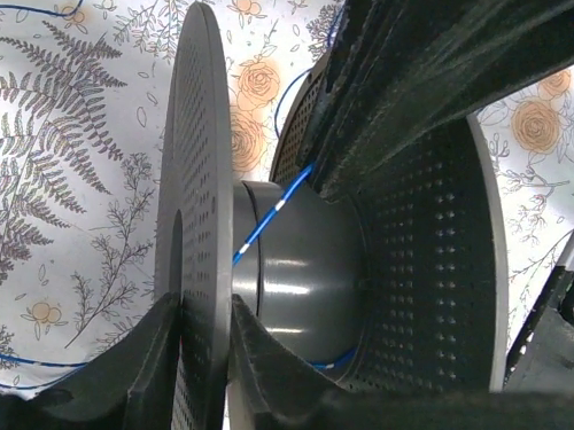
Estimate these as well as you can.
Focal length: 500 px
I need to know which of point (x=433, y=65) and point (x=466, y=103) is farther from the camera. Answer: It would be point (x=466, y=103).
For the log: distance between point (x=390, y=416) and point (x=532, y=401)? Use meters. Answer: Somewhere around 0.010 meters.
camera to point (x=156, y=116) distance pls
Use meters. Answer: About 0.295 meters from the camera.
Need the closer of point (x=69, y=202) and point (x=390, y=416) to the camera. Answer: The nearer one is point (x=390, y=416).
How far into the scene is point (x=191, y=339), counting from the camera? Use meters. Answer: 0.123 meters from the camera.
